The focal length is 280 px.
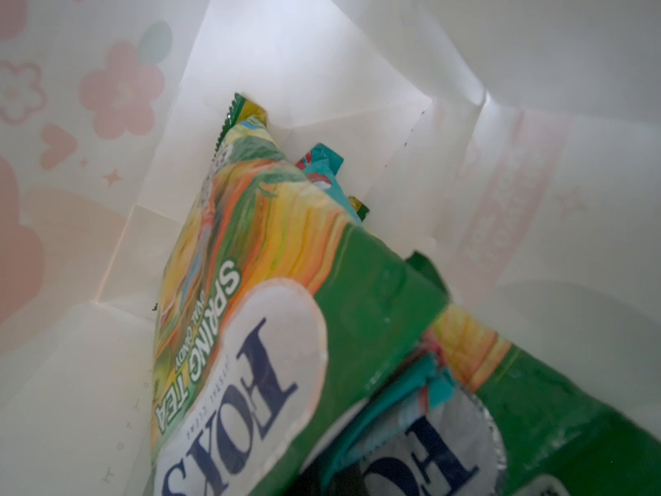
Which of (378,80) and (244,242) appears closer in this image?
(244,242)

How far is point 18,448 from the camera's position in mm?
100

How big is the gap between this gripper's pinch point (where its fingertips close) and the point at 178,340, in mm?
65

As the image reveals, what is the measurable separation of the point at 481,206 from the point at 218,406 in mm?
137

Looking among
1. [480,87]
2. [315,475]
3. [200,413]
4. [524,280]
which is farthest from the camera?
[480,87]

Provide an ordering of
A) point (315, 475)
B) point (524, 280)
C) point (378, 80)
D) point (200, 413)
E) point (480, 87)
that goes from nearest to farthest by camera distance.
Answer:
point (315, 475) → point (200, 413) → point (524, 280) → point (480, 87) → point (378, 80)

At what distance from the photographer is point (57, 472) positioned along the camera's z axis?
10.2 centimetres

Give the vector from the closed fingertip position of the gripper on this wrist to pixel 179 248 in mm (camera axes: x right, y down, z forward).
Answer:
(-79, -56, 60)

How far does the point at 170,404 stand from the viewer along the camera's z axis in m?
0.10

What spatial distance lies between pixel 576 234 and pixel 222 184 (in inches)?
5.80

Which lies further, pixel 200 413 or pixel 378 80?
pixel 378 80

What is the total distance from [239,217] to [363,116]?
0.391 feet

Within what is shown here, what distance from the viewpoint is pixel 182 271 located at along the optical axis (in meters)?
0.13

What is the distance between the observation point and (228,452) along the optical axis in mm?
71

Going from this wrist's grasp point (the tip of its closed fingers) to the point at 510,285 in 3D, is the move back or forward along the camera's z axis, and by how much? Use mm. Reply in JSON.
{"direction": "forward", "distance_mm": 37}

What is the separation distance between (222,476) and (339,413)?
4.3 cm

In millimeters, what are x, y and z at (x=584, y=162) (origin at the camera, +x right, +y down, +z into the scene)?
(104, -32, 120)

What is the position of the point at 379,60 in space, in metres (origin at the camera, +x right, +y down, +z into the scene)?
(0.029, -0.104, 0.176)

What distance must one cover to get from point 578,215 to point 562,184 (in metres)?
0.01

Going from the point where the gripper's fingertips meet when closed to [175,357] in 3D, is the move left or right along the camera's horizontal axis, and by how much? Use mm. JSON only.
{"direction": "left", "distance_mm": 59}

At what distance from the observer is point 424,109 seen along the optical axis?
0.16 metres

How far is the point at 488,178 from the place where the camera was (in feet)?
0.46

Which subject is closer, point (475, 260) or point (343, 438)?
point (343, 438)

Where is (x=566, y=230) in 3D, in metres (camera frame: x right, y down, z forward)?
(0.098, -0.006, 0.120)

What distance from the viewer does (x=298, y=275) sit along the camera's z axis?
0.236ft

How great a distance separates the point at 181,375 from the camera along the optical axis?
0.330 feet
